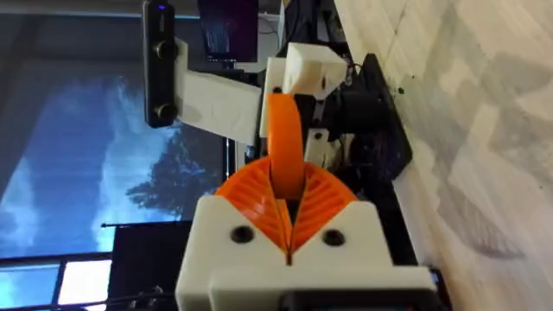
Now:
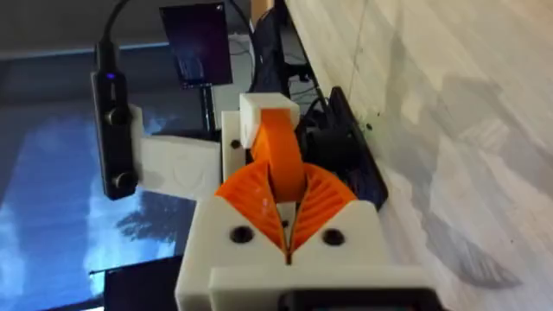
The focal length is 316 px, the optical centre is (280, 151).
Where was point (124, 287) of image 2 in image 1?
[133, 244]
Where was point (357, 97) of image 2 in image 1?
[392, 63]
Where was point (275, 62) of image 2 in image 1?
[307, 33]
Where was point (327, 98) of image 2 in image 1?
[358, 64]
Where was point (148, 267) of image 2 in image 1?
[156, 229]
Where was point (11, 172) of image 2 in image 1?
[34, 123]
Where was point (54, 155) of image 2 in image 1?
[75, 112]
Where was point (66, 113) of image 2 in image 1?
[90, 73]
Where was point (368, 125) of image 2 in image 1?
[400, 89]
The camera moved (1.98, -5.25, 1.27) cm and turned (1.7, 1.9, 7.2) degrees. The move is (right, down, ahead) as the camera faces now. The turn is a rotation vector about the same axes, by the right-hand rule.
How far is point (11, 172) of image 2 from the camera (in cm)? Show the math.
Match in image 1: (34, 123)
Lens distortion: small
Without the rotation = (34, 123) rotated by (-1.7, -1.9, -7.2) degrees = (16, 164)
Parallax in y = 164 - 172 = -8 px, too small to triangulate
Estimated depth ~ 233.1 cm
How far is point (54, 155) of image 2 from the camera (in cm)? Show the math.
Match in image 1: (75, 112)
Lens distortion: small
Without the rotation = (75, 112) rotated by (-1.7, -1.9, -7.2) degrees = (57, 148)
Parallax in y = 148 - 155 = -7 px, too small to triangulate
Estimated depth ~ 243.8 cm
